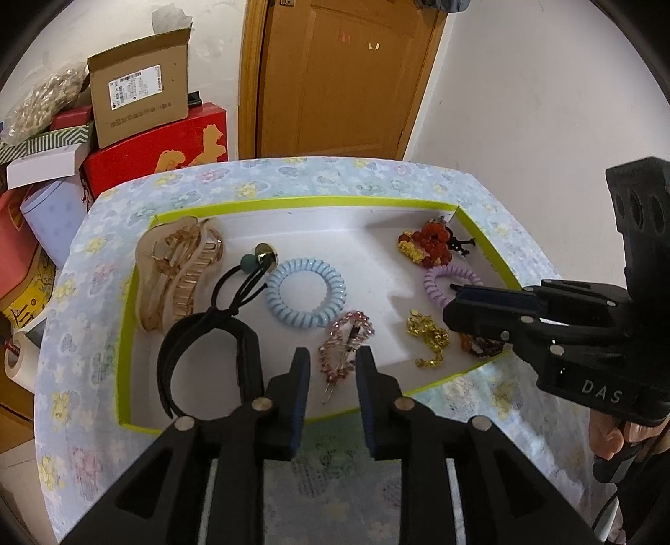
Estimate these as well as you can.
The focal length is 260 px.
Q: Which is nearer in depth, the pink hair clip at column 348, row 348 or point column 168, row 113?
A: The pink hair clip at column 348, row 348
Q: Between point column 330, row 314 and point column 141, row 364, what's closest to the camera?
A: Point column 141, row 364
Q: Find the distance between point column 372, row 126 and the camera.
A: Around 100.3 centimetres
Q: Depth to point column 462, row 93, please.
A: Around 86.8 centimetres
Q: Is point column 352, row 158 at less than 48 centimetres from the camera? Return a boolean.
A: True
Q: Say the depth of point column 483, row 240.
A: Around 20.7 centimetres
